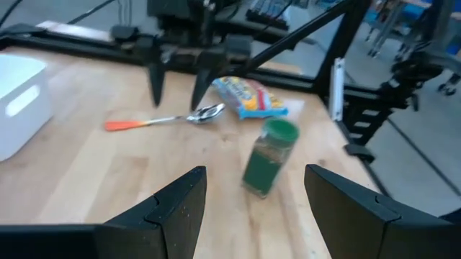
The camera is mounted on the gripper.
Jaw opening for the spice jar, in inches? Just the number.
1.6

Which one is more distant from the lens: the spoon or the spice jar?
spoon

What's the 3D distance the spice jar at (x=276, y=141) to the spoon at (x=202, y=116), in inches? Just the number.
7.4

